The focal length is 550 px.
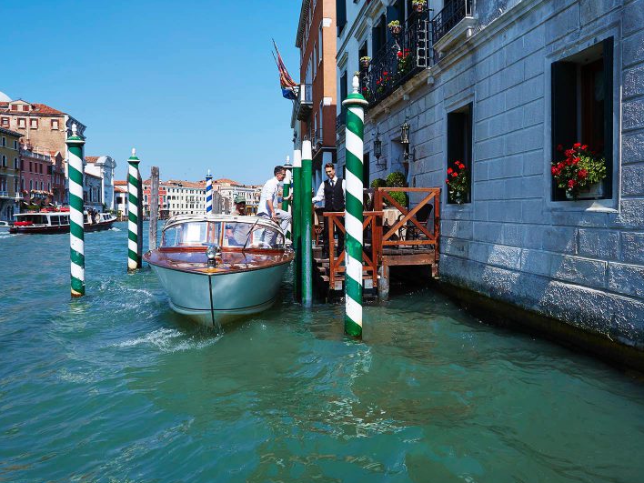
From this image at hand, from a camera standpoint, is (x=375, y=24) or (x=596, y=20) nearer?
(x=596, y=20)

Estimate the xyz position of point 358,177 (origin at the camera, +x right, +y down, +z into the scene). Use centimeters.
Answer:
(43, -73, 628)

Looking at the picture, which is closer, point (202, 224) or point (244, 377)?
point (244, 377)

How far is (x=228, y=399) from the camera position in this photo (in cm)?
453

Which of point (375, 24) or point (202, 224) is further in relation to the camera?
point (375, 24)

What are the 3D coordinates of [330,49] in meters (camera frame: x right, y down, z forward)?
(0.39, -7.57, 21.80)

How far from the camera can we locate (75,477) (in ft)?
11.2

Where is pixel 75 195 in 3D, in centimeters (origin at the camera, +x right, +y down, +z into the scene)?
(-432, -82, 1024)

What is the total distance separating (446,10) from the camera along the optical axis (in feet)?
29.2

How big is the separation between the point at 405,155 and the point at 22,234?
3203 cm

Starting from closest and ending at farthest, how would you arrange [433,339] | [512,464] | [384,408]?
[512,464] < [384,408] < [433,339]

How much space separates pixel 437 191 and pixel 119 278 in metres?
7.81

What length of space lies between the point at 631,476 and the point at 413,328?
153 inches

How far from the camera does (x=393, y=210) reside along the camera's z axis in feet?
29.8

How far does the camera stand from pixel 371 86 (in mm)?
13363

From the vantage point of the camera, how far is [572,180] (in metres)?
5.20

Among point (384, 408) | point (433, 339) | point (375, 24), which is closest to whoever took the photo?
point (384, 408)

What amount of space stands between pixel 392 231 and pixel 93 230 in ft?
140

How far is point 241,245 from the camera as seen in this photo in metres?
8.30

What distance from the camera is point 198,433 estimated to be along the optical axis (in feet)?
12.7

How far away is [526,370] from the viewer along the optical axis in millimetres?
4889

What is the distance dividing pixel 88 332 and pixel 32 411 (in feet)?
9.67

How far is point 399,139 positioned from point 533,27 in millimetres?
5212
